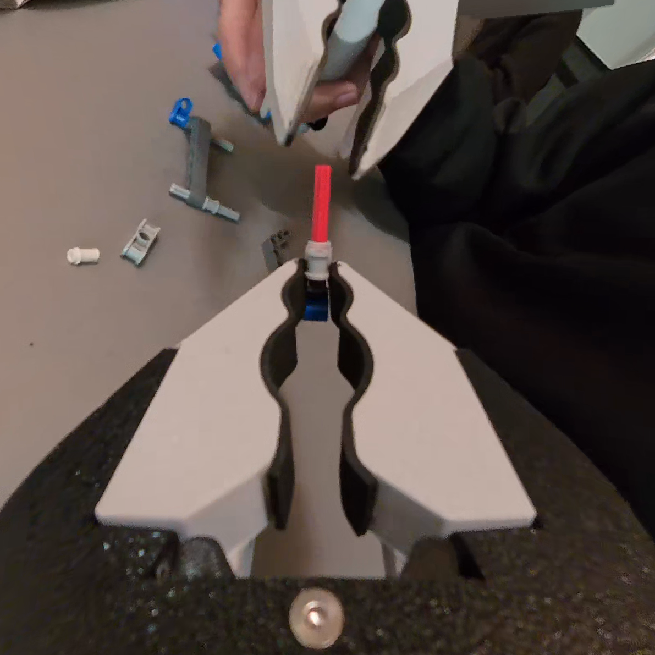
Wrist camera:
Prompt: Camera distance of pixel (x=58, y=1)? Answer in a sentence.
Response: Seen from the camera, pixel (x=58, y=1) lies at a depth of 22.9 cm.

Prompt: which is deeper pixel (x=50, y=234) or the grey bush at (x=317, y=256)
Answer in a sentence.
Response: Between the grey bush at (x=317, y=256) and pixel (x=50, y=234), the one that lies farther from the camera is pixel (x=50, y=234).

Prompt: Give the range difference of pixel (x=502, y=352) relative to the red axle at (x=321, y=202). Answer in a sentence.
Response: Compared with the red axle at (x=321, y=202), pixel (x=502, y=352) is farther from the lens by 14.9 cm.

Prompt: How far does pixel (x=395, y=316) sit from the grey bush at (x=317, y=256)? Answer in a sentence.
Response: From the grey bush at (x=317, y=256) to pixel (x=395, y=316) it is 3.6 cm.

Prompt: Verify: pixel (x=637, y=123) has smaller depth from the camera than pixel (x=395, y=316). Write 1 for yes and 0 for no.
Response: 0

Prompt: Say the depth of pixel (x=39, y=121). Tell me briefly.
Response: The camera is separated from pixel (x=39, y=121) by 18.4 cm.

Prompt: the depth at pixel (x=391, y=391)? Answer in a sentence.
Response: From where the picture was taken, pixel (x=391, y=391) is about 8.7 cm away.

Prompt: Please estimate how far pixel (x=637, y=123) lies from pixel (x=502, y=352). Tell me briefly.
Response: Pixel (x=637, y=123) and pixel (x=502, y=352) are 19.1 cm apart.

